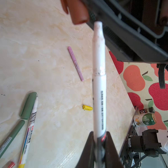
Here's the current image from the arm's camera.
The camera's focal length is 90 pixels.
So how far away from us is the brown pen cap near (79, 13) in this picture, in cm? around 5.4 cm
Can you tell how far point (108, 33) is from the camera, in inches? around 2.9 in
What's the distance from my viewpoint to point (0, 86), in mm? around 223 mm
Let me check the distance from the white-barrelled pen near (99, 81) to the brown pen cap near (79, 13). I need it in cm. around 4.0 cm
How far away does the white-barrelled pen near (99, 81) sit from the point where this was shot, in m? around 0.065 m
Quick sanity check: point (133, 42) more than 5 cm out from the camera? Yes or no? yes
